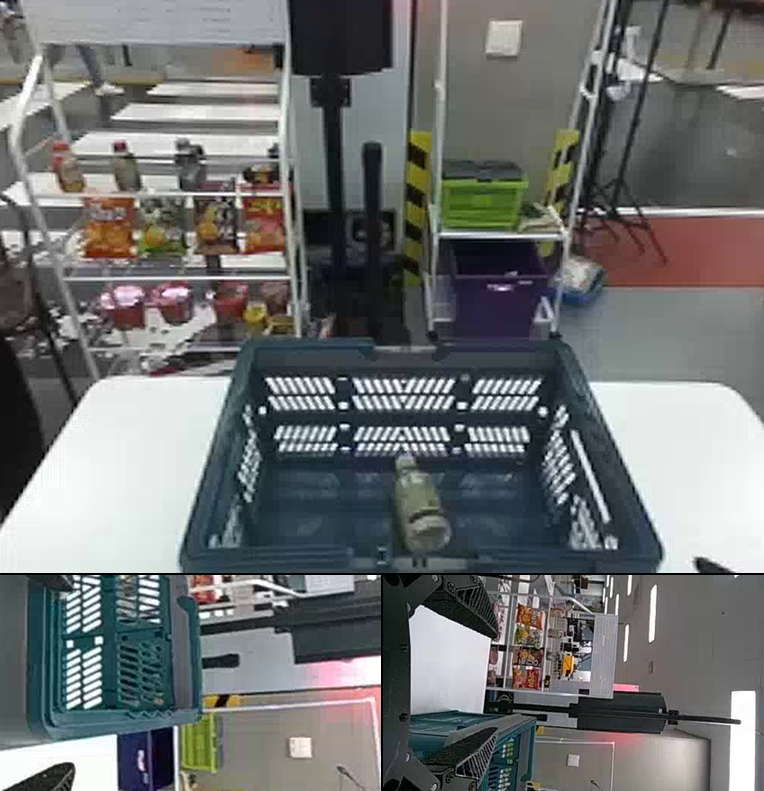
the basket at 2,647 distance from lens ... 0.195 m.
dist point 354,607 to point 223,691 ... 1.130 m.
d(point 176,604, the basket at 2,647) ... 0.312 m.
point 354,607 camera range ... 1.286 m.
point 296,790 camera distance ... 2.018 m.
